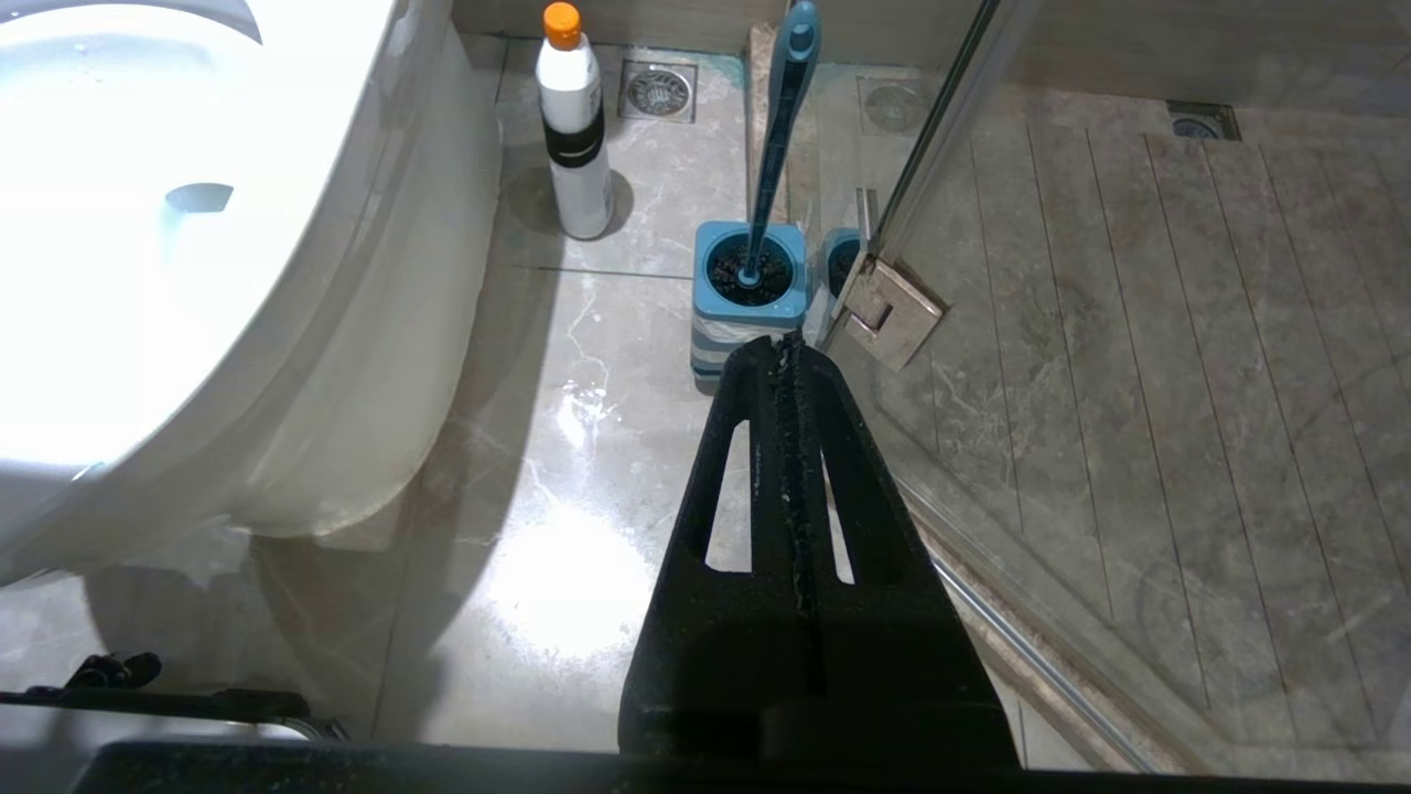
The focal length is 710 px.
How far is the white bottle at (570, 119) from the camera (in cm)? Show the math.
Physical span: about 5.7 cm
Opposite edges: (544, 124), (603, 115)
Apparent span = sqrt((603 - 544)^2 + (124 - 115)^2) = 60 px
Distance = focal length * physical span / apparent span = 710 * 5.7 / 60 = 67.5 cm
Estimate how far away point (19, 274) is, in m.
0.50
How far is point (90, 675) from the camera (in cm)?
49.8
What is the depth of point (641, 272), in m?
0.82
